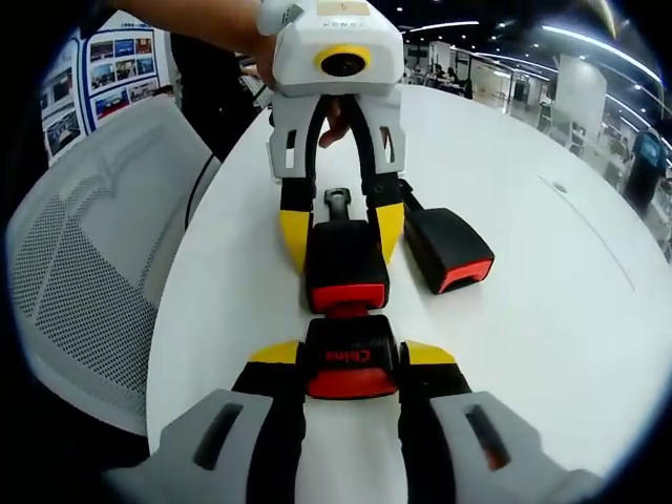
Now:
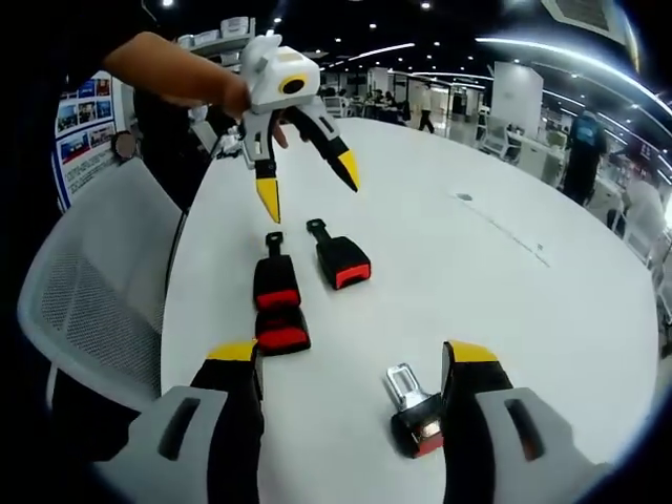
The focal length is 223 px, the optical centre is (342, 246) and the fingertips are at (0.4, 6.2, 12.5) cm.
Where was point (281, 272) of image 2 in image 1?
[355, 251]
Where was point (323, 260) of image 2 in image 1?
[418, 243]
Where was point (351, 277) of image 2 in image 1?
[463, 278]
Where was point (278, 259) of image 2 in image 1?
[345, 226]
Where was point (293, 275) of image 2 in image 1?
[380, 259]
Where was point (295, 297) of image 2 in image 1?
[380, 297]
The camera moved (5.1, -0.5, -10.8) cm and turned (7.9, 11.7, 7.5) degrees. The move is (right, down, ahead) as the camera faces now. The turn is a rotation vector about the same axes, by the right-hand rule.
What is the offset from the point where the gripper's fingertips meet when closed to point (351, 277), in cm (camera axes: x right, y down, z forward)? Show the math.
Same point in image 1: (463, 278)
Lens distortion: too large to triangulate
Depth ≈ 26.2 cm
Right of the camera = (x - centre x) × depth / focal length = (351 - 342) × 26.2 / 223 = 1.1 cm
Down from the camera = (y - centre y) × depth / focal length = (277 - 246) × 26.2 / 223 = 3.6 cm
From the fingertips = (right, down, depth) - fingertips = (1.1, 3.6, 26.2) - (0.4, 6.2, 12.5) = (0.7, -2.6, 13.7) cm
Between the fingers? no
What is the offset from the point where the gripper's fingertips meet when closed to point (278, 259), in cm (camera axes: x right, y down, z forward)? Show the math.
Same point in image 1: (345, 226)
Lens distortion: too large to triangulate
Depth ≈ 26.9 cm
Right of the camera ≈ -8.0 cm
Down from the camera ≈ 1.6 cm
From the fingertips = (right, down, depth) - fingertips = (-8.0, 1.6, 26.9) - (0.4, 6.2, 12.5) = (-8.4, -4.6, 14.4) cm
Between the fingers? no
